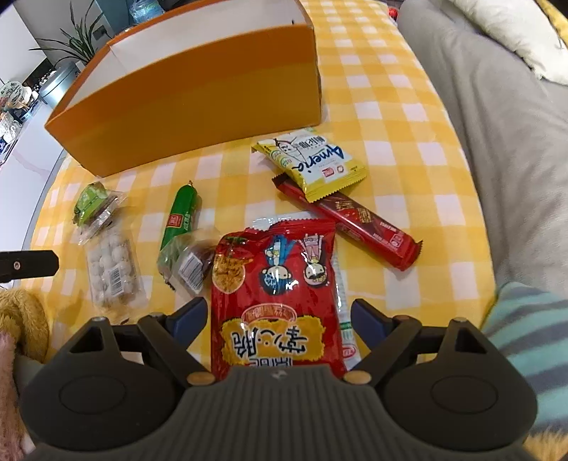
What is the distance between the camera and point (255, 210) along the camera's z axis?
228mm

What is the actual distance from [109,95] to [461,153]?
0.35m

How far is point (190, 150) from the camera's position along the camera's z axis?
0.888ft

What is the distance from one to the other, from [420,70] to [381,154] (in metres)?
0.20

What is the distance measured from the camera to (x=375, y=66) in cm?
29.0

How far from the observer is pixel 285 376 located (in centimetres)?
5.5

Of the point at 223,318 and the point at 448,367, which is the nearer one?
the point at 448,367

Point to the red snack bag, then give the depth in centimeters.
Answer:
(273, 283), 14.1 centimeters

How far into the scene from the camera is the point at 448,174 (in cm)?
21.1

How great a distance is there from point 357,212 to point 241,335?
0.12m

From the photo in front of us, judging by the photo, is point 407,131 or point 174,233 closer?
point 174,233

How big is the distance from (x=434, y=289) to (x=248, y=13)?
41.4cm

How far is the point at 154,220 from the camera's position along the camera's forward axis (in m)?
0.24

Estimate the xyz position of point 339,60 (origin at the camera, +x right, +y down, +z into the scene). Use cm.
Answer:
(8.3, -25.0, 30.5)

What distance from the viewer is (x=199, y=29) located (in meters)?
0.29

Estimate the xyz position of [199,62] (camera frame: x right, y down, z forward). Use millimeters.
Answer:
(-66, -144, 174)

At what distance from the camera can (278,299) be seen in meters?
0.14

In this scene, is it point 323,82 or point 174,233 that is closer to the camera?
point 174,233
